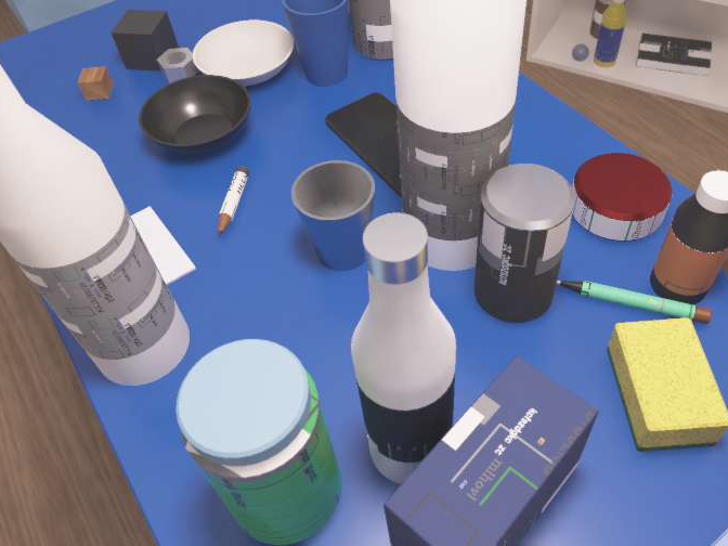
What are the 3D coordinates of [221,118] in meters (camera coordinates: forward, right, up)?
(0.741, -0.154, 0.167)

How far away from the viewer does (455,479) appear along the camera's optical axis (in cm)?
38.6

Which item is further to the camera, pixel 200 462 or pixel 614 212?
pixel 614 212

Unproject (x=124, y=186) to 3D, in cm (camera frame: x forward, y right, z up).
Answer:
(69.2, -24.1, 8.7)

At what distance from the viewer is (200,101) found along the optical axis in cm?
74.8

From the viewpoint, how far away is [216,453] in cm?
35.0

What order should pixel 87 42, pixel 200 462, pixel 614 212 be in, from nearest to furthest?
pixel 200 462, pixel 614 212, pixel 87 42

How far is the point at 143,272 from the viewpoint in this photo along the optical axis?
482 mm

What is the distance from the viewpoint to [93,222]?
422 mm

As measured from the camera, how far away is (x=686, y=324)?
0.494 meters

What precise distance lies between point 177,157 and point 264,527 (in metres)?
0.422

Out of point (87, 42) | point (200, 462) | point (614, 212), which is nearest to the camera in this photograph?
point (200, 462)

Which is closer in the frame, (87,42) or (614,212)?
(614,212)

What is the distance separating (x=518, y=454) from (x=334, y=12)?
1.619 feet

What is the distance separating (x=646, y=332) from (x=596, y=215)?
0.420ft

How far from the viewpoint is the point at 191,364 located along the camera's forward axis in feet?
1.818

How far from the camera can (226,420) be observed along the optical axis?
0.360 meters

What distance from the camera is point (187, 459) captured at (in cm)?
50.3

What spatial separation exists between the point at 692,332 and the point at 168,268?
1.442ft

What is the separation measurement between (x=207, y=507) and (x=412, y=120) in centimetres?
30.8

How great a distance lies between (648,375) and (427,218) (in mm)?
205

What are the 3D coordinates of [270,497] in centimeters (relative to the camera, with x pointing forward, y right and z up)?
(38.7, -5.3, -12.8)
